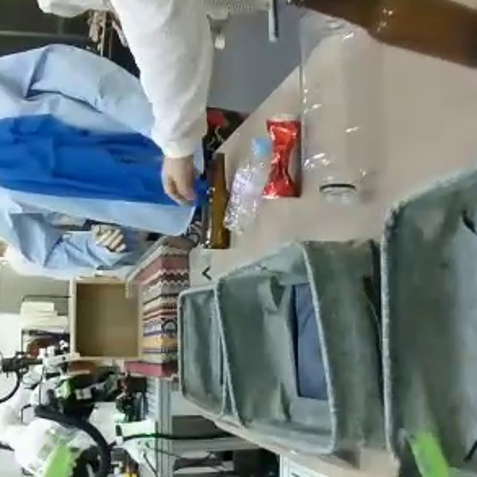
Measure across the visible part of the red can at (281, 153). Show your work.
True span ≈ 11.8 cm
Opposite edges: (281, 116), (281, 196)
Apparent span = 196 - 116 = 80 px
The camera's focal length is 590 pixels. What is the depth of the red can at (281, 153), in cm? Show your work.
Distance from the camera = focal length × true span / apparent span = 590 × 11.8 / 80 = 87.0 cm
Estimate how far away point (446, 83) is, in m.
0.520
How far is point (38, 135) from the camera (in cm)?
128.1
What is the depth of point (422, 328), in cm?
48.0
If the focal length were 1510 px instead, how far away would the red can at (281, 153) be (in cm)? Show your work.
Distance from the camera = focal length × true span / apparent span = 1510 × 11.8 / 80 = 222.7 cm
